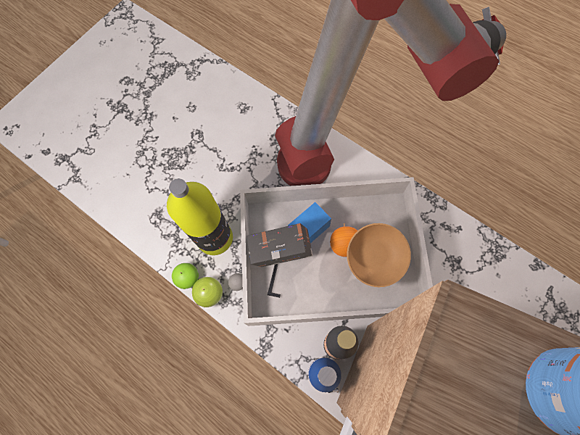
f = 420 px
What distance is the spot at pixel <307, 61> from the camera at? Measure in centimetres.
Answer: About 199.3 cm
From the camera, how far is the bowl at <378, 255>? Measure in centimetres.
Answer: About 93.0 cm
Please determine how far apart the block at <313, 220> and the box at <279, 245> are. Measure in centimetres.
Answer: About 12.1 cm
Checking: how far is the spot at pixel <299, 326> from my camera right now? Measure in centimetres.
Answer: About 93.7 cm
